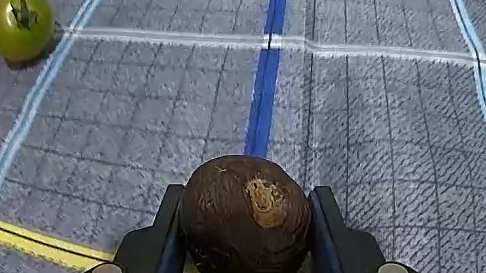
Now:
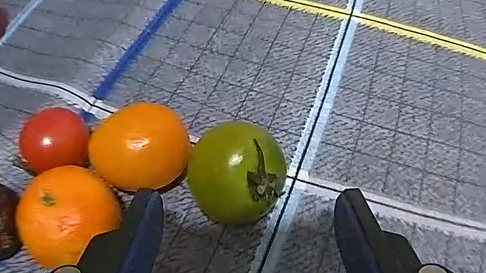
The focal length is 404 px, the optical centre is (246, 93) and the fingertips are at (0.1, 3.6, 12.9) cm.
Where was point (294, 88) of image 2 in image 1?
out of view
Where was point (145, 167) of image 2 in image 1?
out of view
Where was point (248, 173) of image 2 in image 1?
[13, 10]
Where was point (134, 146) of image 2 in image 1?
out of view
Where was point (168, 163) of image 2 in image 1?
out of view
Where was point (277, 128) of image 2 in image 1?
[66, 5]
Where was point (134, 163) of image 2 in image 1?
out of view
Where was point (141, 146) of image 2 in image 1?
out of view
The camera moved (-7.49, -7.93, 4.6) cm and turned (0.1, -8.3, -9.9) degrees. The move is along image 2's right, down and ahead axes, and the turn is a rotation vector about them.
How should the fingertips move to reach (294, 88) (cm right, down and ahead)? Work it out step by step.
Match in image 1: out of view, so can't triangulate
Estimated depth ≈ 19.1 cm
Right of the camera = (x − centre x) × depth / focal length = (294 − 246) × 19.1 / 404 = 2.3 cm
Down from the camera = (y − centre y) × depth / focal length = (88 − 93) × 19.1 / 404 = -0.2 cm
From the fingertips = (right, down, depth) − fingertips = (2.3, -0.2, 19.1) − (0.1, 3.6, 12.9) = (2.2, -3.8, 6.2) cm
Would the fingertips close on that exact spot? no
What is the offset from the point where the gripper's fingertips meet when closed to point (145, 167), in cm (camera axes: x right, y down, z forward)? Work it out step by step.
Match in image 1: out of view, so can't triangulate
Estimated depth ≈ 14.2 cm
Right of the camera ≈ -3.7 cm
Down from the camera ≈ 2.7 cm
From the fingertips = (right, down, depth) − fingertips = (-3.7, 2.7, 14.2) − (0.1, 3.6, 12.9) = (-3.8, -0.9, 1.3) cm
Would the fingertips close on that exact spot? maybe
